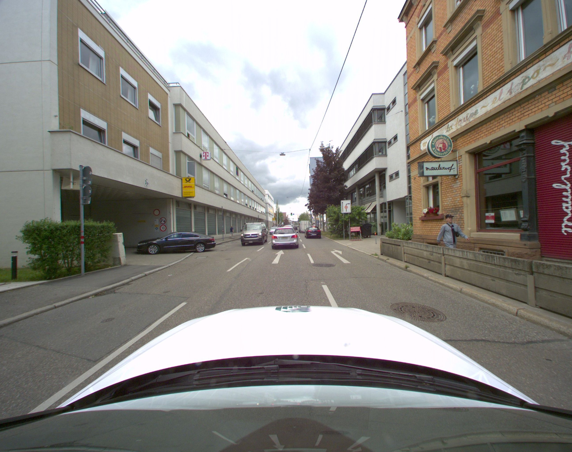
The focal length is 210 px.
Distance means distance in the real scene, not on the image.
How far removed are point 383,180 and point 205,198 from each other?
19.3 metres

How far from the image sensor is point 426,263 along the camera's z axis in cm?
658

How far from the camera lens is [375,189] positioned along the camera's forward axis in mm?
25533

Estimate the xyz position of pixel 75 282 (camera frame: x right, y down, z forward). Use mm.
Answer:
(-6464, 1717, 6439)

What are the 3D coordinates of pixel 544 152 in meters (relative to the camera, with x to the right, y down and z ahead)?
(6.03, -1.70, 5.07)

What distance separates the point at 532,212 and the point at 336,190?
22.4m

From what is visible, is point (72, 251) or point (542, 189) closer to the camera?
point (542, 189)

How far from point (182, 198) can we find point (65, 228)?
1138 cm

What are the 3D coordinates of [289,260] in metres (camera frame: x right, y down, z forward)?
(-0.03, 1.52, 9.29)

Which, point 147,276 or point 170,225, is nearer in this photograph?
point 147,276

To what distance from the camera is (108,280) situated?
22.0 ft

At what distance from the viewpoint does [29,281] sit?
6657 millimetres

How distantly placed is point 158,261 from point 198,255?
2.50 metres

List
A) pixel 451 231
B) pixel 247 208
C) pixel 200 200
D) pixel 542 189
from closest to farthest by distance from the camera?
pixel 542 189 → pixel 451 231 → pixel 200 200 → pixel 247 208

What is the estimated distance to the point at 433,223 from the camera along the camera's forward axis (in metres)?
8.86

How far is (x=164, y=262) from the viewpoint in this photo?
10302 mm

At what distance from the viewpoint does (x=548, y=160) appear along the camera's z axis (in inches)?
196

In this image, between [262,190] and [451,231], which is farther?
[262,190]

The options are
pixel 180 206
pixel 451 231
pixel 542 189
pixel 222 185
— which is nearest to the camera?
pixel 542 189

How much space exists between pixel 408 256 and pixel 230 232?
26.9 m

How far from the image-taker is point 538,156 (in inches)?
204

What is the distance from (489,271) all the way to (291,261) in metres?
6.20

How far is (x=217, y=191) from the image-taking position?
27208mm
